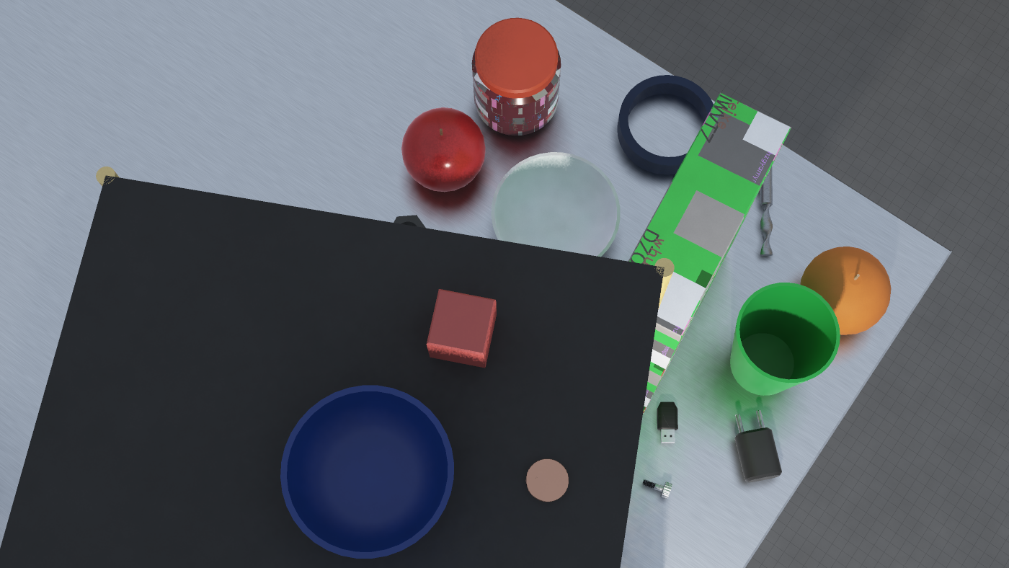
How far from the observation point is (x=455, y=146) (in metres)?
1.174

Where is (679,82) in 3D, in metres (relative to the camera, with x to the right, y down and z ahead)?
(0.167, -0.192, 1.240)

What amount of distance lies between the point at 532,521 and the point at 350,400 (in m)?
0.107

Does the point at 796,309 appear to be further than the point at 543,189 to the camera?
No

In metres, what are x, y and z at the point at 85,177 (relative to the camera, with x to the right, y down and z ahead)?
(-0.400, -0.102, 1.242)

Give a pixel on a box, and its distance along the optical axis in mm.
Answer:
(705, 215), 915 mm

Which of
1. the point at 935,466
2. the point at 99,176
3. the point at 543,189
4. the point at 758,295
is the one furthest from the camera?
the point at 935,466

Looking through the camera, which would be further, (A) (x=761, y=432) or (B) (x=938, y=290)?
(B) (x=938, y=290)

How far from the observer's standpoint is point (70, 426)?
0.653 m

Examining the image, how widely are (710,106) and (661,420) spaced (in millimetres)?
304

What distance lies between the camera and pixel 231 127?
1256 mm

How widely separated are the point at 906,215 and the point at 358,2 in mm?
1030

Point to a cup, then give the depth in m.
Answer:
[783, 338], 1.183 m

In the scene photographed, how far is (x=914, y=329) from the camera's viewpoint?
1.921m

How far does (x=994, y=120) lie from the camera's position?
6.617 ft

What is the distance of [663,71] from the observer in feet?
4.166

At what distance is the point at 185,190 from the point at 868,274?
0.660 metres

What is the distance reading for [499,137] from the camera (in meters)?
1.251

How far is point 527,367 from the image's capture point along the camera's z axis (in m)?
0.660
